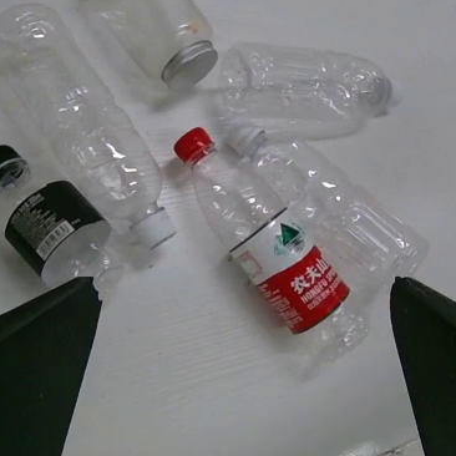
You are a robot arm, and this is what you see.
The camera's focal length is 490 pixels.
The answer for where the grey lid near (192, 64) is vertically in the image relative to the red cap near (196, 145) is up.
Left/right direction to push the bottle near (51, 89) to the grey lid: right.
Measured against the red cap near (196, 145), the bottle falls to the left in the image.
